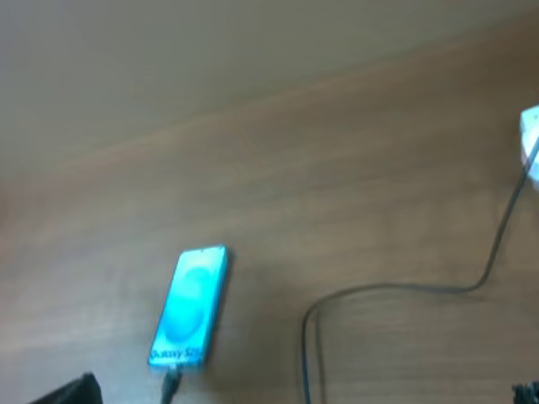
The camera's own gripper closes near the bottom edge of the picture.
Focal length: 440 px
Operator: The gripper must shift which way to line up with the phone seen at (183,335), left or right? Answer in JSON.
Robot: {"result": "left"}
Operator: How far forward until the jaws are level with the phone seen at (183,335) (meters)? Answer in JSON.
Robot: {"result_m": 0.31}
